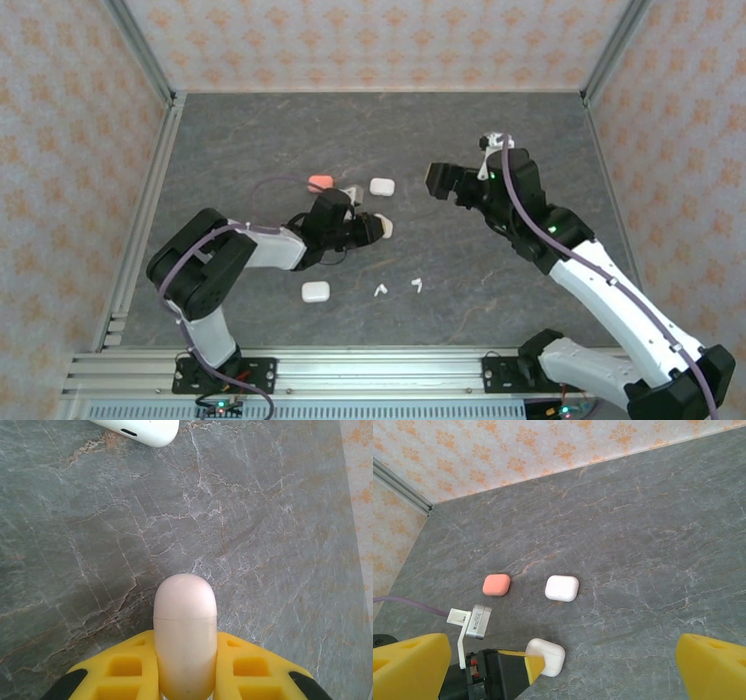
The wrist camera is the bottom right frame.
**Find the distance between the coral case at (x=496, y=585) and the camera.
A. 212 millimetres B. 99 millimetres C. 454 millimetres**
C. 454 millimetres

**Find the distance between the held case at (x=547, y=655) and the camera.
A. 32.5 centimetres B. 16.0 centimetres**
A. 32.5 centimetres

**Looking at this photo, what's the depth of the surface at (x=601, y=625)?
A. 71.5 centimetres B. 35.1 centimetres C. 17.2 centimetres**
B. 35.1 centimetres

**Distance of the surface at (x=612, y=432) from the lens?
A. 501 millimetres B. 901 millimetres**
A. 501 millimetres

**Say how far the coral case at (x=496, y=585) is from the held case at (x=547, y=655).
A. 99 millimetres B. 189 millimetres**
B. 189 millimetres

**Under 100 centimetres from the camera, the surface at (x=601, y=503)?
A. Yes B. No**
A. Yes

